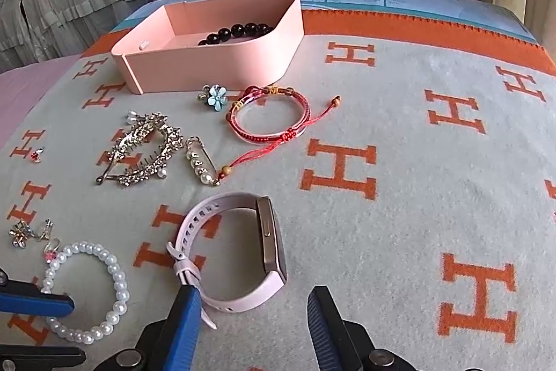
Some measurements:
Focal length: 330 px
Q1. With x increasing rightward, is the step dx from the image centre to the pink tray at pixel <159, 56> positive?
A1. no

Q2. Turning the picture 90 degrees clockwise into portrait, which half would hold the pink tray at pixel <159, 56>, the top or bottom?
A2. top

